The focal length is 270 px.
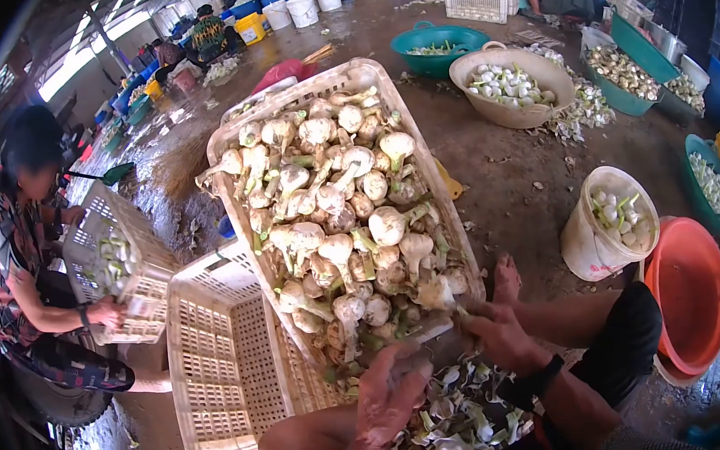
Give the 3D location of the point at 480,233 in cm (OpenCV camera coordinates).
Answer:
(37.2, 2.3, 78.8)

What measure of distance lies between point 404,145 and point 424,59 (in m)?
1.13

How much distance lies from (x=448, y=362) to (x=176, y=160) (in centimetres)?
181.9

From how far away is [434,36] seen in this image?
1.40 m

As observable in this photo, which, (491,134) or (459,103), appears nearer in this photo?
(491,134)

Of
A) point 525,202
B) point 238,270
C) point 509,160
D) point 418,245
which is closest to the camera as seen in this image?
point 418,245

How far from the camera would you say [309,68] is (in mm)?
1423

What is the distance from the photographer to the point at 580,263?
0.60 m

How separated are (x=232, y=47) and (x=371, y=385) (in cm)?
421.8

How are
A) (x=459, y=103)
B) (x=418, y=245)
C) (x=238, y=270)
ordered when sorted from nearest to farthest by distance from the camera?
(x=418, y=245) < (x=238, y=270) < (x=459, y=103)

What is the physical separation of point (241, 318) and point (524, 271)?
92.6 centimetres

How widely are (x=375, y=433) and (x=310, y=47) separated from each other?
9.225 feet

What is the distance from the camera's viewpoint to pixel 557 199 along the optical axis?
778 mm

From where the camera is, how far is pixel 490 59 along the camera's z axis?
3.498 ft

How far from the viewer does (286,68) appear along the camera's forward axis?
1.13 meters

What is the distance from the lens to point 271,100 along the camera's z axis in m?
0.44

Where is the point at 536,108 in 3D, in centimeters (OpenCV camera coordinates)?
(61.8, -43.2, 76.1)

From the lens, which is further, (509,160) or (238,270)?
(509,160)

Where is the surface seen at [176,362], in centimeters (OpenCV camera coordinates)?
(-48.2, 33.8, 51.8)

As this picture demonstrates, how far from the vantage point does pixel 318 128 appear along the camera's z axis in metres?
0.42

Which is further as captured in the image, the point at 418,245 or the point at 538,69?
the point at 538,69

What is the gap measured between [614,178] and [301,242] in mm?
830

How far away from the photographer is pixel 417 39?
54.35 inches
